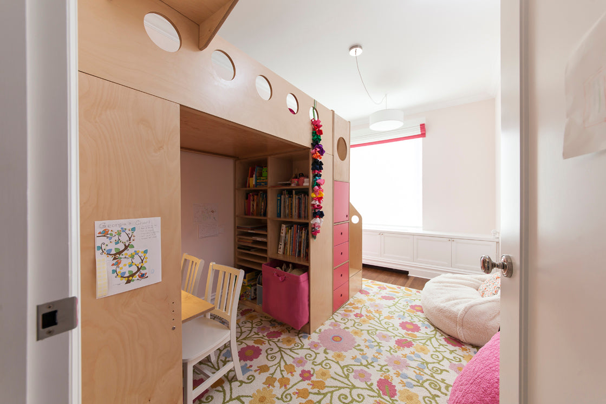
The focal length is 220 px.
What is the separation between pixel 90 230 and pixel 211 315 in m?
1.67

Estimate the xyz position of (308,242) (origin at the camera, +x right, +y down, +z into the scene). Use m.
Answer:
(0.06, 0.40, 2.15)

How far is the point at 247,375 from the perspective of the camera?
5.49 feet

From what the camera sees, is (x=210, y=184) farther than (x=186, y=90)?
Yes

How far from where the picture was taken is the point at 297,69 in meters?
2.68

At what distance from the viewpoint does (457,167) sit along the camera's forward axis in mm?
3575

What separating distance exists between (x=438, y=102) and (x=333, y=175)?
2.64 meters

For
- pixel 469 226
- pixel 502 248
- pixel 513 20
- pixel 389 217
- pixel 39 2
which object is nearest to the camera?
pixel 39 2

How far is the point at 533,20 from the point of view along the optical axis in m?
0.60

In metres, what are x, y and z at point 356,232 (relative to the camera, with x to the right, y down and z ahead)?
(0.76, 0.42, 3.12)

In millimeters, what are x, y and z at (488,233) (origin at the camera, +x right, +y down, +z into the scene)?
(2830, 480, 3360)

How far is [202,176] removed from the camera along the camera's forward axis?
263cm

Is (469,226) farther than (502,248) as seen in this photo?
Yes

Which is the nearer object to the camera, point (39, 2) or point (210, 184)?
point (39, 2)

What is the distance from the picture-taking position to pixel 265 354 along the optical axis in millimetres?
1887

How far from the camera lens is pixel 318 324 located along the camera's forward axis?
224 cm

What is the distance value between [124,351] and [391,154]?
14.6 feet

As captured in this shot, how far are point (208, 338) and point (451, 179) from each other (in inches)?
156

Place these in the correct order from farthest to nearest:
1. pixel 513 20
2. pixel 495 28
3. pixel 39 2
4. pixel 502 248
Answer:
pixel 495 28
pixel 502 248
pixel 513 20
pixel 39 2

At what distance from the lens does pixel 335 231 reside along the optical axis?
2.46 metres

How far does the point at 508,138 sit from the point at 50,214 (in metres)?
1.34

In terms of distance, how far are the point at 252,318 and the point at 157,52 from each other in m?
2.46

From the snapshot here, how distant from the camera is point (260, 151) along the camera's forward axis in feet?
8.43
